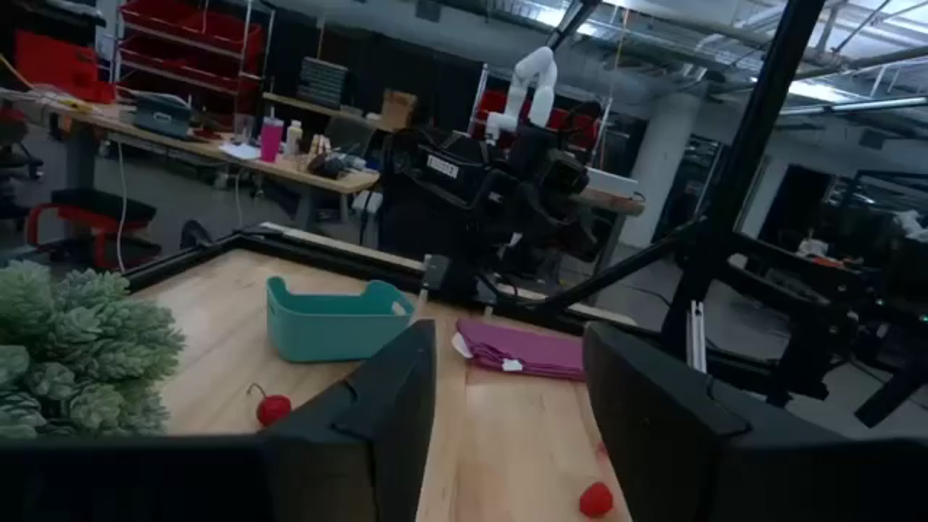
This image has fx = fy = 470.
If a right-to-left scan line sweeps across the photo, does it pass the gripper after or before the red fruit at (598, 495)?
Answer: after
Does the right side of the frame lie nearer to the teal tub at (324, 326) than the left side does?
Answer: no
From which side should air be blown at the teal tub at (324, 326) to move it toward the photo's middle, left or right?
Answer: left
